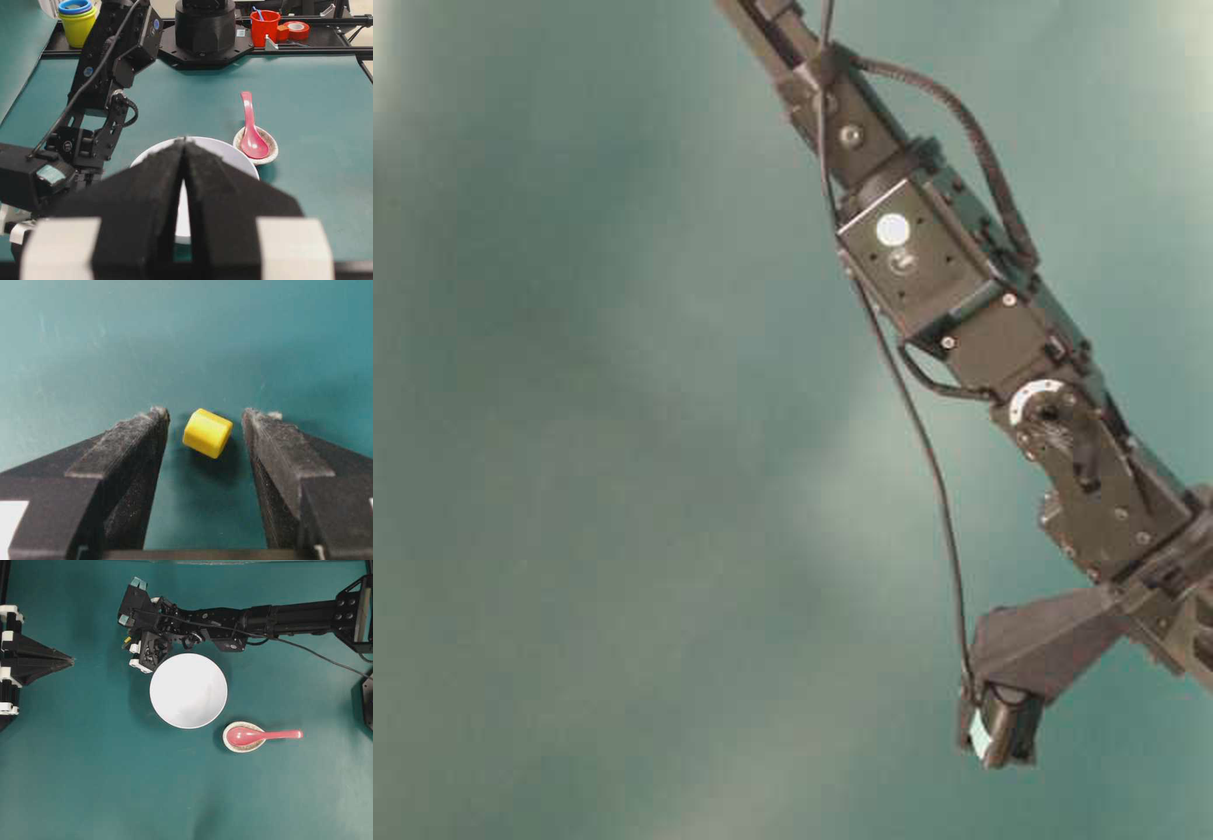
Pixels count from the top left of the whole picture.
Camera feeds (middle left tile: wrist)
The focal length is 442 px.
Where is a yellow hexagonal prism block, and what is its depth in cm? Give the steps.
Location: (207, 432)
Edges: (187, 423), (227, 442)
Apparent size = √((227 − 187)² + (442 − 423)²) = 44 px
Physical size ≈ 1.7 cm
Depth = focal length × physical size / apparent size = 442 × 1.7 / 44 = 17.1 cm
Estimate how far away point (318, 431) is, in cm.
17.8
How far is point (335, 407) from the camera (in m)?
0.180
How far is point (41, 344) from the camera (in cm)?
19.1
